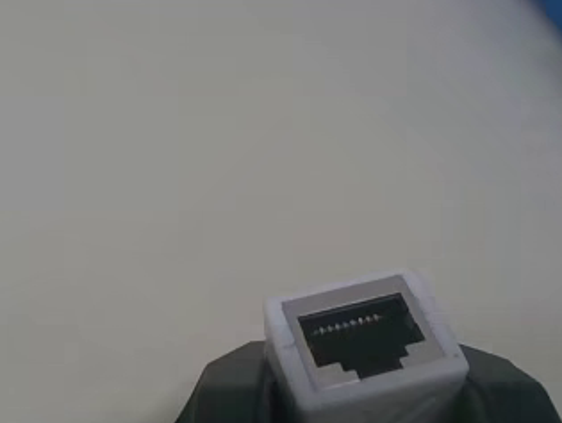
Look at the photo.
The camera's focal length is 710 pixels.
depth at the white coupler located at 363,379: 77 mm
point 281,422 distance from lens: 84 mm
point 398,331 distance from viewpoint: 82 mm
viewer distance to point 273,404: 85 mm
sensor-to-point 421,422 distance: 81 mm
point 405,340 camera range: 81 mm
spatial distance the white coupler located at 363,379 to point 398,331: 8 mm
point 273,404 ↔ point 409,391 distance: 18 mm
